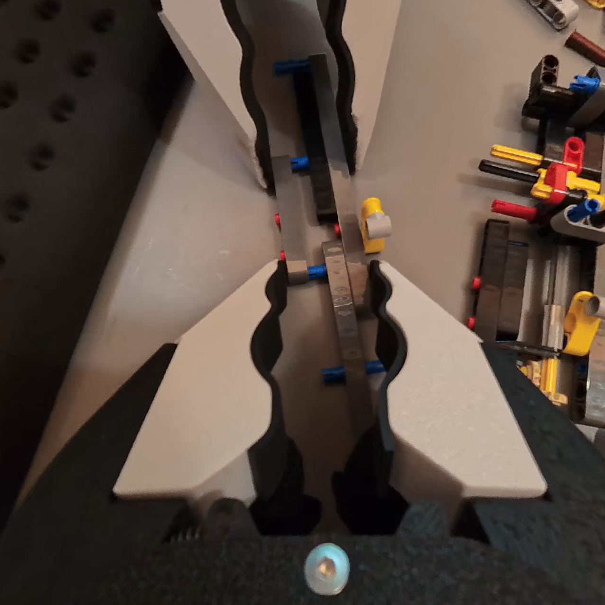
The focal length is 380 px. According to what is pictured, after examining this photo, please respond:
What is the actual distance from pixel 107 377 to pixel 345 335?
0.302 ft

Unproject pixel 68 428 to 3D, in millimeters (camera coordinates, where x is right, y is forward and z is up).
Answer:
(-86, 150, -46)

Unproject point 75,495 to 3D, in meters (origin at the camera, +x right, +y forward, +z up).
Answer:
(-0.036, 0.065, -0.031)

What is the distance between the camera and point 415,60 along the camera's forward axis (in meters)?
0.17

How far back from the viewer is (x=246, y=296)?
0.11 m

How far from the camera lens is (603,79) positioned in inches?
5.22

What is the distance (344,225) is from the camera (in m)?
0.15

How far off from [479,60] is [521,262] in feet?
0.33

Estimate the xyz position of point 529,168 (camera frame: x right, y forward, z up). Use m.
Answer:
(0.097, 0.155, 0.057)

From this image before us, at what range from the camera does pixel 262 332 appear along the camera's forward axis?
101mm

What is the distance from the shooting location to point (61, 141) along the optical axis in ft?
0.51

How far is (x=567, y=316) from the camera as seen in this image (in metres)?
0.13

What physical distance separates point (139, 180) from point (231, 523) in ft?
0.50

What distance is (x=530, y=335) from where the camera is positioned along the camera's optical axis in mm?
140

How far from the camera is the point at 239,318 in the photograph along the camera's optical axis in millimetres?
104
